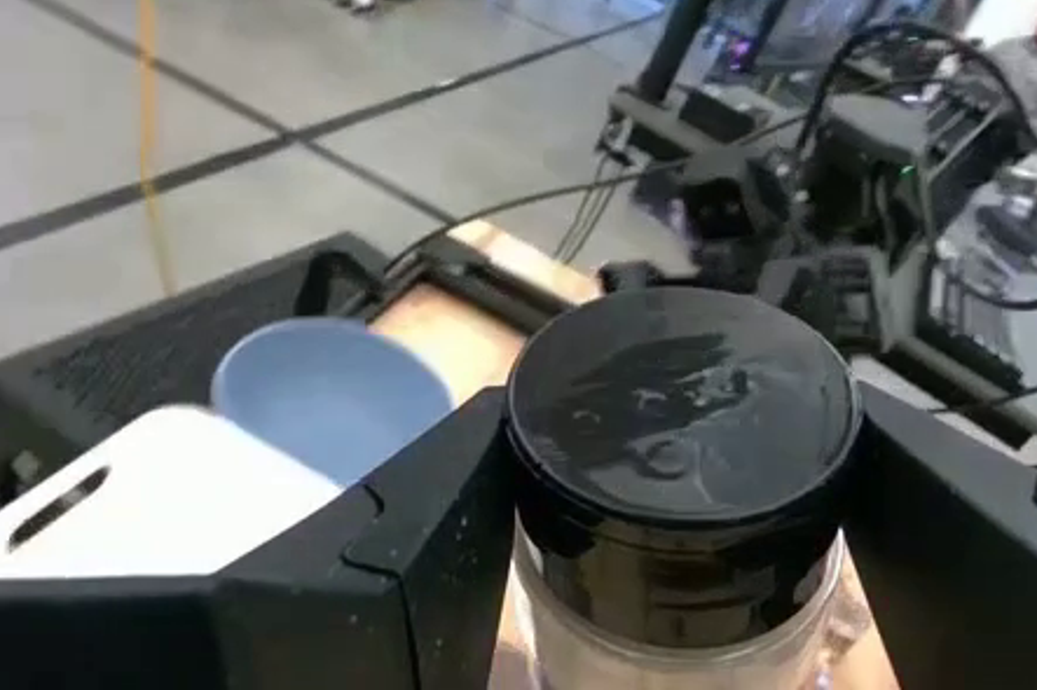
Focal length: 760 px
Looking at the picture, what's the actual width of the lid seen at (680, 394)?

0.034 metres

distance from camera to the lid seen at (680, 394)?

0.089 metres

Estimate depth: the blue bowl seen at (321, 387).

0.523 metres

